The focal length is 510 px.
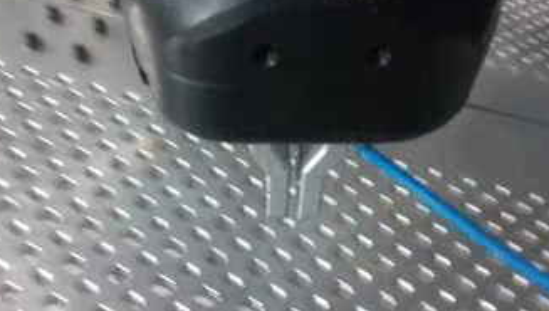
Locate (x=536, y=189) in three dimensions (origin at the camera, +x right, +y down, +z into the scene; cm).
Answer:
(15.4, 2.0, 30.7)

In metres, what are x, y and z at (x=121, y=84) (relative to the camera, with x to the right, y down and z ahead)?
(-0.091, -0.042, 0.303)

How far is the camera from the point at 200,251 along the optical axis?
0.782ft

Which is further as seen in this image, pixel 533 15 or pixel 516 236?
pixel 533 15

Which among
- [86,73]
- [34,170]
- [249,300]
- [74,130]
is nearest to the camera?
[249,300]

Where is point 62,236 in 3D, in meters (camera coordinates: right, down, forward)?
(-0.097, 0.037, 0.230)

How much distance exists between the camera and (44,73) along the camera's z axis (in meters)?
0.298

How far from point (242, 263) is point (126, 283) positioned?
0.175 ft

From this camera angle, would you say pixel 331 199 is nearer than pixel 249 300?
No

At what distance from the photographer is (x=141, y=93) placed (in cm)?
30.1

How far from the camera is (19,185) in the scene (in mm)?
244

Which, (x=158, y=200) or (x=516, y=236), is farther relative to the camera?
(x=516, y=236)

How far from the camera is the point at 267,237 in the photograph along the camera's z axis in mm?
250

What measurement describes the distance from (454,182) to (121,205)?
186 millimetres

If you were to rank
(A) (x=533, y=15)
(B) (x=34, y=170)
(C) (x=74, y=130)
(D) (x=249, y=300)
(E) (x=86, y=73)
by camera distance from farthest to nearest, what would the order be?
(A) (x=533, y=15)
(E) (x=86, y=73)
(C) (x=74, y=130)
(B) (x=34, y=170)
(D) (x=249, y=300)

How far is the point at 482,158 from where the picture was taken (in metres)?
0.316

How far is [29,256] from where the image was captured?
22.1 cm

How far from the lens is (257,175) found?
275mm

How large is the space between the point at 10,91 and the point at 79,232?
0.341 ft

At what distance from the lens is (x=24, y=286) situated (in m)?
0.211

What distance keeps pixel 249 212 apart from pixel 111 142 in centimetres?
8.4

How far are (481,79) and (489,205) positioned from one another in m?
0.117

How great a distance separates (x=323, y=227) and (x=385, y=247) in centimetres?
3.3
